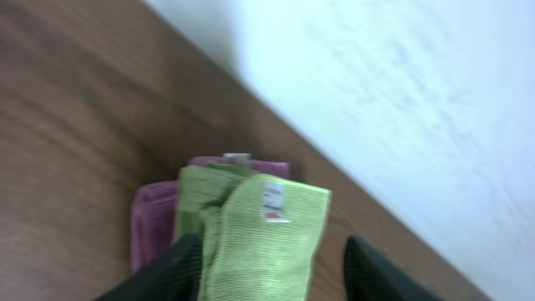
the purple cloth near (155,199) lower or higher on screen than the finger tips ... higher
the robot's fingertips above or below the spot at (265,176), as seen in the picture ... below
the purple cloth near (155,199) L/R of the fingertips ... left
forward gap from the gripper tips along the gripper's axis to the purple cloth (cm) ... 10.8
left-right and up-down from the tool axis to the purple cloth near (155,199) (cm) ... 9.2 to the left and 5.9 down
